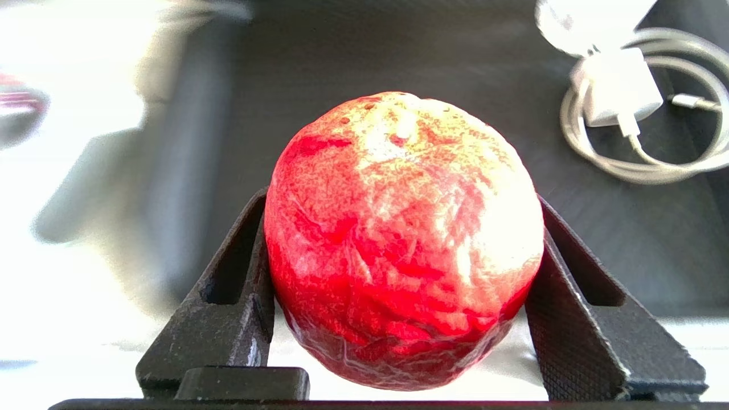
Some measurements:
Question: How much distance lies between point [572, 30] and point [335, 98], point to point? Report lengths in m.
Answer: 0.21 metres

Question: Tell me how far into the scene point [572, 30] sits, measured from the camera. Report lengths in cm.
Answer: 30 centimetres

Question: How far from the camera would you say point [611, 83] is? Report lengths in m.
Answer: 0.27 metres

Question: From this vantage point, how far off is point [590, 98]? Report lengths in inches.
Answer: 11 inches

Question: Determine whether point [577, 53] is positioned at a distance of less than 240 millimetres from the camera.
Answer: no

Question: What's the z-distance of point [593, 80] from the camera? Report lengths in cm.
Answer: 28 centimetres

